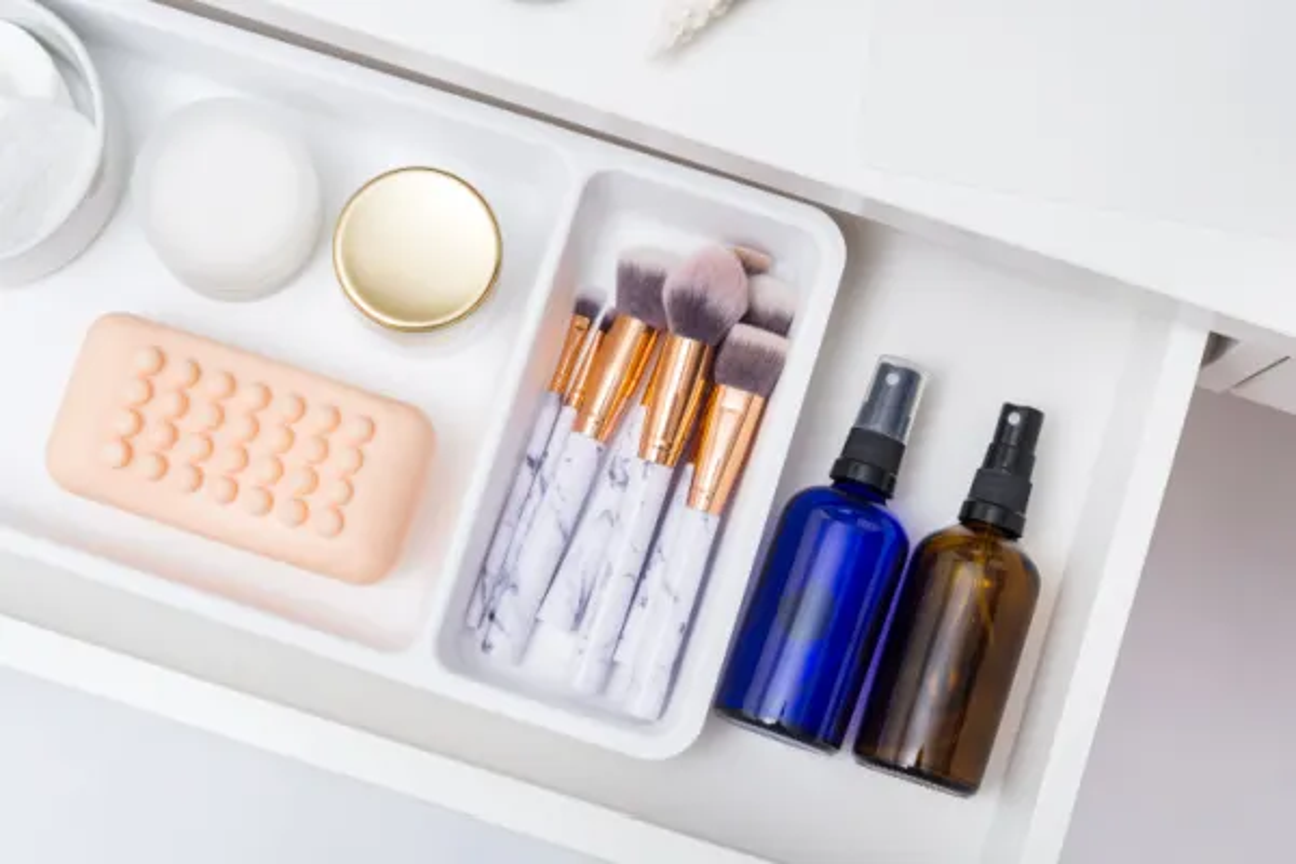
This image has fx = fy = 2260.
Q1. How wide does the hand have to open to take the round gold lid @ (417, 249), in millimetres? No need to be exact. Answer in a sentence.
A1. Edge to edge, the round gold lid @ (417, 249) spans 61 mm.

Q2. In the real world, how wide is the black bottle cap @ (882, 426), in millimetres? No need to be exact. Answer in a sentence.
A2. The breadth of the black bottle cap @ (882, 426) is about 19 mm.

Q3. Quick check: width of the blue glass spray bottle @ (826, 582), in millimetres? No need to be exact. Answer in a sentence.
A3. Edge to edge, the blue glass spray bottle @ (826, 582) spans 46 mm.

Q4. Would you mind estimating how wide the amber glass spray bottle @ (960, 629) is, in millimetres? No need to be exact. Answer in a sentence.
A4. A grasp on the amber glass spray bottle @ (960, 629) requires a jaw opening of about 46 mm.

Q5. Need the black bottle cap @ (882, 426)'s length. Use millimetres. No need to be exact. Answer in a sentence.
A5. Taking its longest dimension, the black bottle cap @ (882, 426) measures about 45 mm.

Q6. Figure out the length of the makeup brush @ (659, 446). Use millimetres. No need to be exact. Answer in a sentence.
A6. The overall length of the makeup brush @ (659, 446) works out to 165 mm.

Q7. What depth does the camera see the black bottle cap @ (882, 426) at, in millimetres? No need to be exact. Answer in a sentence.
A7. The distance between the lens and the black bottle cap @ (882, 426) is 790 mm.

Q8. how big is the amber glass spray bottle @ (960, 629) lengthwise
Use millimetres. No need to be exact. Answer in a sentence.
A8. The object referred to as the amber glass spray bottle @ (960, 629) is roughly 133 mm long.

